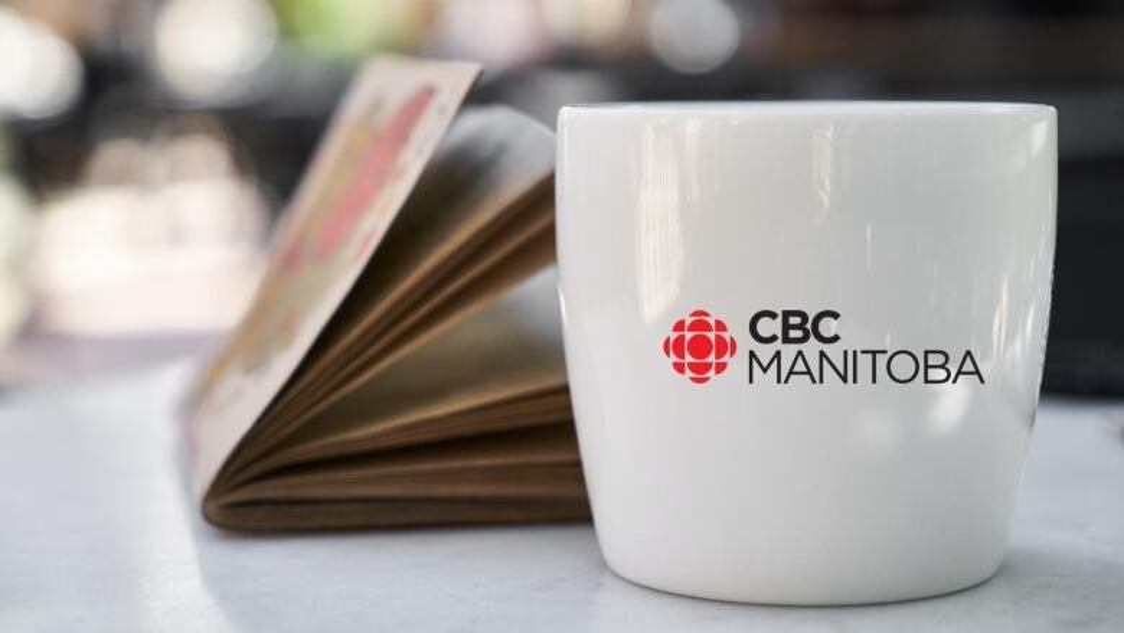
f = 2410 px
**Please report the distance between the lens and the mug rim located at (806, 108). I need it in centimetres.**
43.7 cm from the camera.

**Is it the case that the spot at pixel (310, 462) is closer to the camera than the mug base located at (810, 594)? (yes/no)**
No.

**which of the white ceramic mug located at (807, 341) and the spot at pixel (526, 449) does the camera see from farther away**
That would be the spot at pixel (526, 449).

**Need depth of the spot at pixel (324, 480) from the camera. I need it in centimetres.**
Close to 50.2 cm.

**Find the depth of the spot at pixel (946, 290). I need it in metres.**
Somewhere near 0.429 m.

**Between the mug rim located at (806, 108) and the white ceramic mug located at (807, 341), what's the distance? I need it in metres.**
0.043 m or so.

